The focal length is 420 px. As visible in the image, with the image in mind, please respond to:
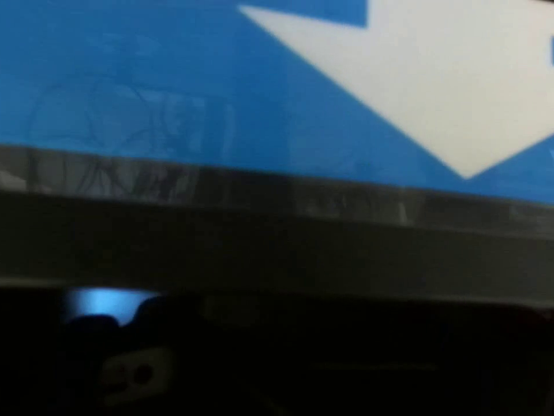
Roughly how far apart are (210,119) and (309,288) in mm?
39

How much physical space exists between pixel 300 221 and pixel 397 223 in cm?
2.1

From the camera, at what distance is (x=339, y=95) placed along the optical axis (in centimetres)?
9.1

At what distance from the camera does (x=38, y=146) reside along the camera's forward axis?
0.07 m

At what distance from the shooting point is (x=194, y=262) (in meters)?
0.08

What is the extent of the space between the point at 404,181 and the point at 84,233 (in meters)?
0.07

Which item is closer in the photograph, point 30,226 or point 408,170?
point 30,226

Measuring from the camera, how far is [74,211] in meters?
0.07

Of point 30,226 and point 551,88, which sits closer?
point 30,226

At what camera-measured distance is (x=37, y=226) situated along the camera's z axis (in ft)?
0.24

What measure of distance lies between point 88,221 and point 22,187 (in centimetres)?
1.3

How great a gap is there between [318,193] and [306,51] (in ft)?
0.10

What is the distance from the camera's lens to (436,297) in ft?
0.30

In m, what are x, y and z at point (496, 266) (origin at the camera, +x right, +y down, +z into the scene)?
(0.048, 0.013, 0.098)

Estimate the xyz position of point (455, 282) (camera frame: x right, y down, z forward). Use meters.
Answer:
(0.038, 0.016, 0.094)

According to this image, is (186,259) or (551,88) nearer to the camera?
(186,259)

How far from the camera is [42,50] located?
0.07 m

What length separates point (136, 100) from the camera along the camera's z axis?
0.08 meters

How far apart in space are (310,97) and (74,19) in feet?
0.16

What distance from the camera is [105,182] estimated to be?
0.250ft

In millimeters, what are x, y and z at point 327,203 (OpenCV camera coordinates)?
(10, -1, 88)
